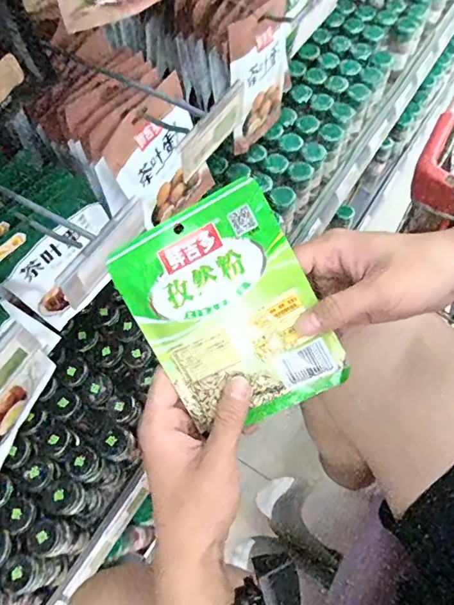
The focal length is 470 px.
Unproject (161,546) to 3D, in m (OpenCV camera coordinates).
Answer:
(-0.044, 0.164, 0.315)

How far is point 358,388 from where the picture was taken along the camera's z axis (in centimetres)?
49.8

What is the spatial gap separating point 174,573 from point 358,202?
3.108 feet

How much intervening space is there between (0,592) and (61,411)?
20.4cm

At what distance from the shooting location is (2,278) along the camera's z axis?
457 millimetres

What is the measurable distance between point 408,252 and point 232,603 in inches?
10.23

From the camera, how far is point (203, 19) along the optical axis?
1.785 feet

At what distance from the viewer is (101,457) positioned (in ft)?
1.92

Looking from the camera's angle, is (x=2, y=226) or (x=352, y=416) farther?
(x=352, y=416)

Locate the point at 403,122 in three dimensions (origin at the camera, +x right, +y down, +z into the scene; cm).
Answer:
(39.4, -40.3, 104.7)

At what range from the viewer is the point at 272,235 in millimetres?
316

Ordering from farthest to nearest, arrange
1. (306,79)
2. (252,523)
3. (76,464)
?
(252,523)
(306,79)
(76,464)

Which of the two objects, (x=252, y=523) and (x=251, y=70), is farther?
(x=252, y=523)

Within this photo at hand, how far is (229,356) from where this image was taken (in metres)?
0.33

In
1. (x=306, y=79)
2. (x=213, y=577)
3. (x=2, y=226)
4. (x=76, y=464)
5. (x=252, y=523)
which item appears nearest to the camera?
(x=213, y=577)

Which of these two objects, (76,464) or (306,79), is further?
(306,79)

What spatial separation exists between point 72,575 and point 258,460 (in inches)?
19.33

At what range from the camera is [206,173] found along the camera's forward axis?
623 millimetres

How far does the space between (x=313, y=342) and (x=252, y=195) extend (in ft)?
0.36

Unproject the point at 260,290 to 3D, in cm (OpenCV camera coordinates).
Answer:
(2.3, -0.9, 32.2)

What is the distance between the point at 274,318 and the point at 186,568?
0.572 feet

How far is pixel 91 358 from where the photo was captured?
630mm

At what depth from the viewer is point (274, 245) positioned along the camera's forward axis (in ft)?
1.04
